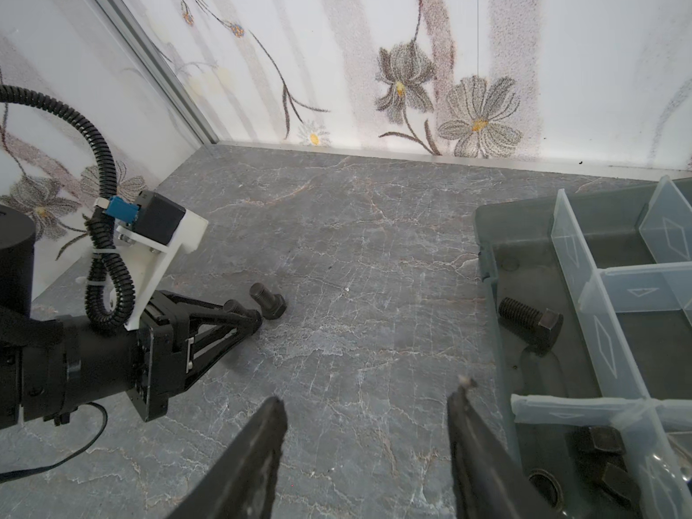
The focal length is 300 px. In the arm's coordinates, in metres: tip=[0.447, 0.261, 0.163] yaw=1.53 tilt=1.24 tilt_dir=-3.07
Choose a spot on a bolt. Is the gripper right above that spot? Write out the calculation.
Bolt: at (272, 301)
Going straight down, the gripper lands at: (429, 482)
Gap right in the image ≈ -0.133 m
Gap up in the image ≈ 0.143 m
Image right, in the arm's axes = (cos(yaw), sin(yaw)) = (cos(1.53), sin(1.53)) = (0.041, 0.999)
Image up, in the arm's axes = (-sin(yaw), cos(yaw)) = (-0.999, 0.041)
Move = gap right × image right + gap up × image up = -0.133 × (0.041, 0.999) + 0.143 × (-0.999, 0.041) = (-0.148, -0.127) m
Goal = tip + move = (0.447, 0.261) + (-0.148, -0.127) = (0.299, 0.134) m
Distance to move = √((-0.148)² + (-0.127)²) = 0.195 m
Lined up (within 0.02 m)? 0.195 ≥ 0.02, so no
